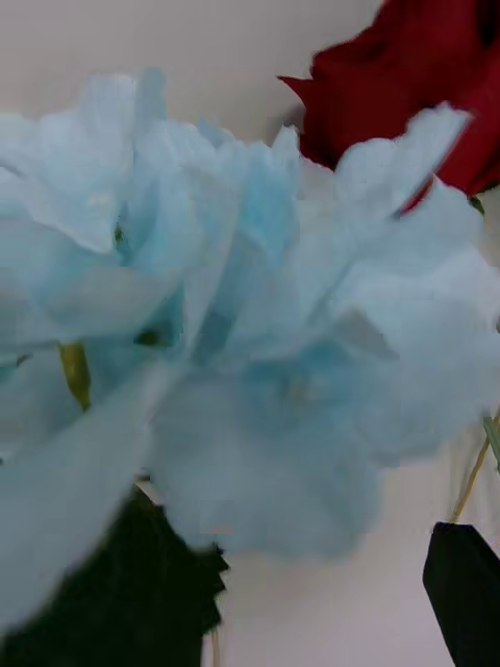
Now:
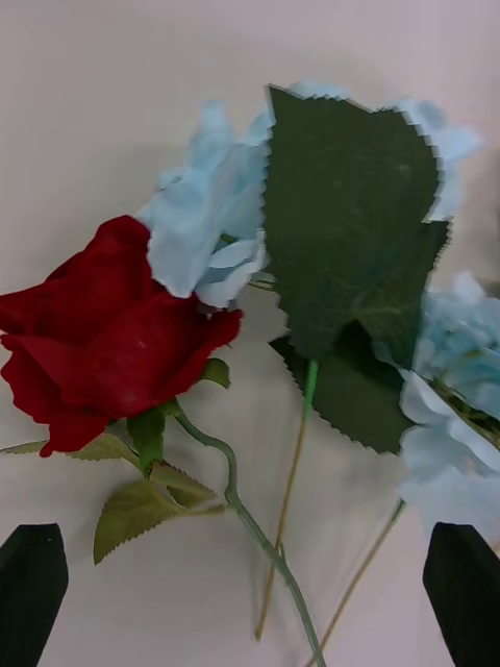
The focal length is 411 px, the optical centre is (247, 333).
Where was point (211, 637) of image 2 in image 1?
[408, 519]
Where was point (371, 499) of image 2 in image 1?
out of view
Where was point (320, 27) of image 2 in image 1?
out of view
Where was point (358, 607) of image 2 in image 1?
out of view
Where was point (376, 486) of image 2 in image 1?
out of view
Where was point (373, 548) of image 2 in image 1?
out of view
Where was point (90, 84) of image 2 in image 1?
out of view
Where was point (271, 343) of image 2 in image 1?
out of view
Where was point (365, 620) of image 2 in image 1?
out of view
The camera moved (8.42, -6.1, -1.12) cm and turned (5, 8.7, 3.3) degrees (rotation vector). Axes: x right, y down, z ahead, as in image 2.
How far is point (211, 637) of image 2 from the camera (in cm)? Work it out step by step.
In image 1: (408, 519)
Lens distortion: small
With the camera's turn undone = (408, 519) rotated by (-5, -8.7, -3.3) degrees = (356, 546)
Parallax in x = 356 - 211 = 145 px
Pixels from centre = 356 - 247 = 109 px
Depth = (focal length · move right - pixels from centre · move ahead) / parallax = (411 · 8.42 - 109 · (-1.12)) / 145 = (3460.62 - (-122.08)) / 145 = 3582.7 / 145 = 24.7 cm
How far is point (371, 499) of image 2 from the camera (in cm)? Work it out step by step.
In image 1: out of view, so can't triangulate
Estimated depth ≈ 28.6 cm
